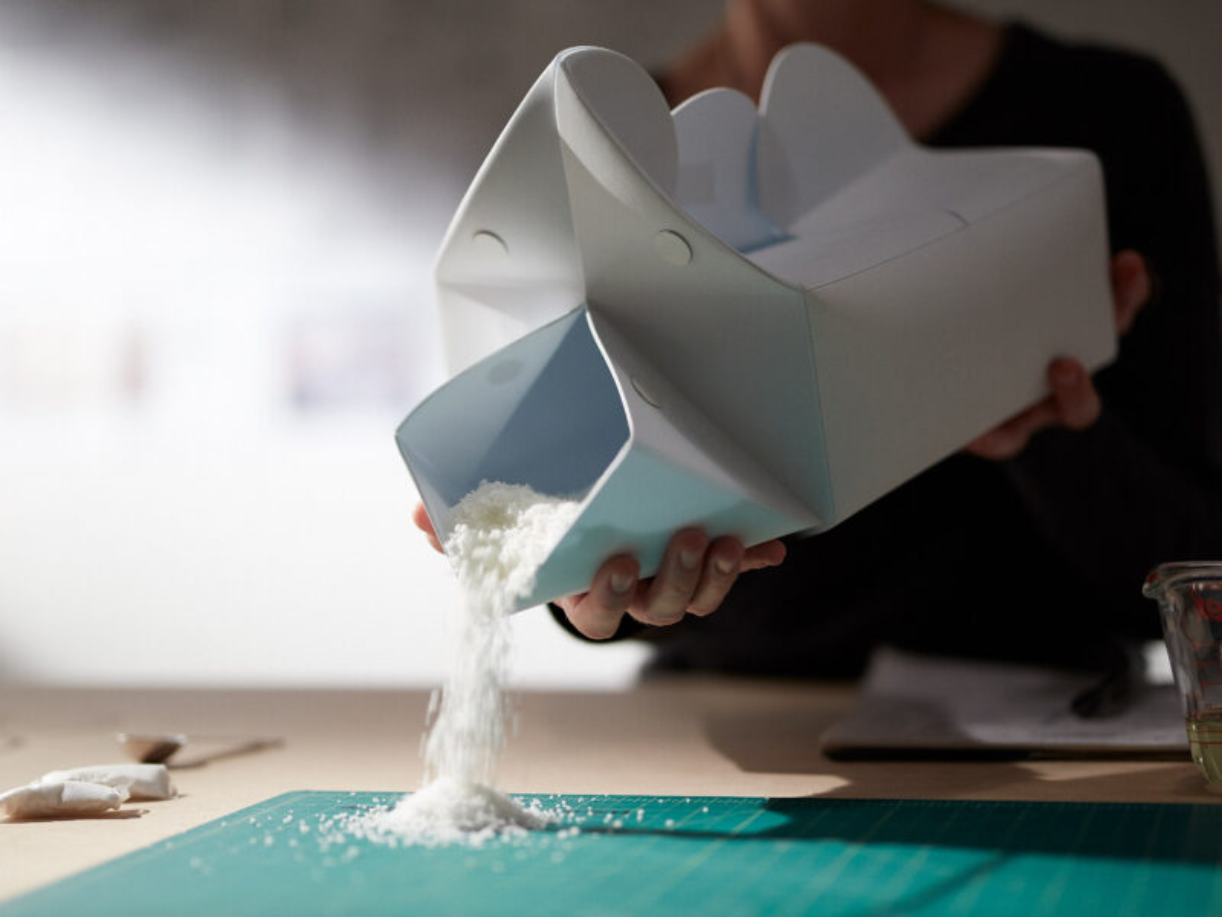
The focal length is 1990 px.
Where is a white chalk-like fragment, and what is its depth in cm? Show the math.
Pixel: (122, 778)
Endpoints: (45, 774), (173, 784)
Apparent size = sqrt((173 - 45)**2 + (784 - 774)**2) = 128 px
Physical size ~ 7.1 cm
Depth = focal length * physical size / apparent size = 1990 * 7.1 / 128 = 110.4 cm
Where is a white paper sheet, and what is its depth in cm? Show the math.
Pixel: (995, 711)
Endpoints: (836, 723), (1181, 720)
Apparent size = sqrt((1181 - 836)**2 + (723 - 720)**2) = 345 px
Physical size ~ 21.9 cm
Depth = focal length * physical size / apparent size = 1990 * 21.9 / 345 = 126.3 cm
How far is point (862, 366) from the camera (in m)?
1.039
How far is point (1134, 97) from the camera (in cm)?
155.8
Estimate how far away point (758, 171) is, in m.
1.145
